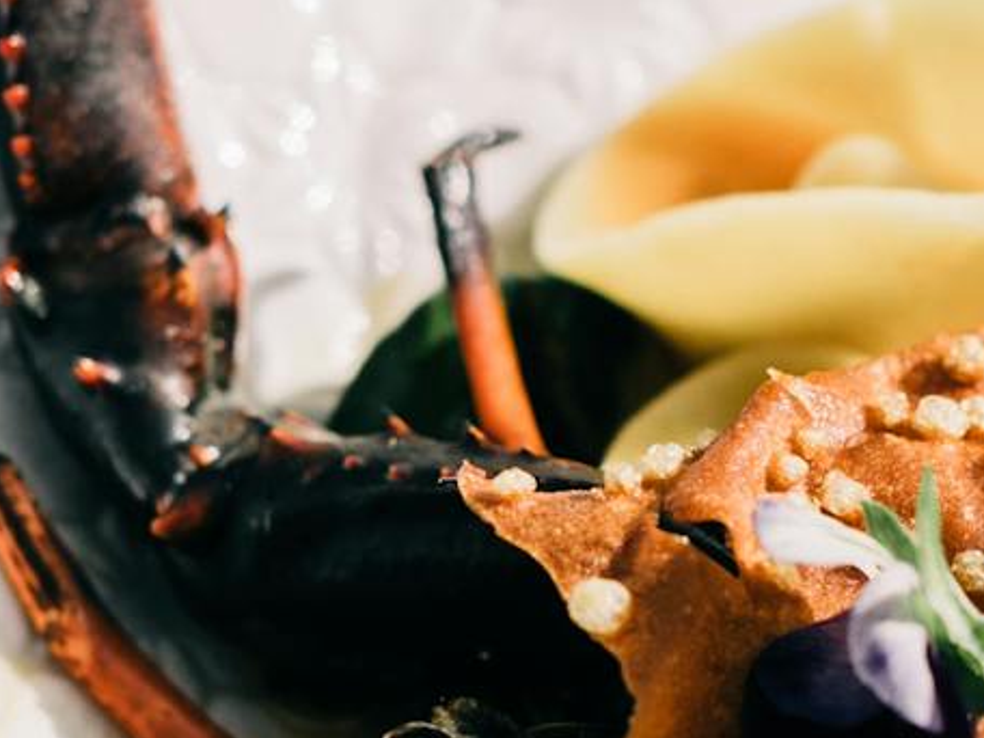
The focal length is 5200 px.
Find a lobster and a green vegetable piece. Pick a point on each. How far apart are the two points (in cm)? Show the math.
Lobster: at (141, 208), depth ≈ 50.6 cm
Green vegetable piece: at (553, 363), depth ≈ 53.1 cm
Difference across the image ≈ 4.2 cm
Depth difference = 53.1 - 50.6 = 2.5 cm
Distance = sqrt(difference across the image^2 + depth difference^2) = sqrt(4.2^2 + 2.5^2) = 4.9 cm
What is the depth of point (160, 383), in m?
0.505
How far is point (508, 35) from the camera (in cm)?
56.1
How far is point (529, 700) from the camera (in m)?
0.497
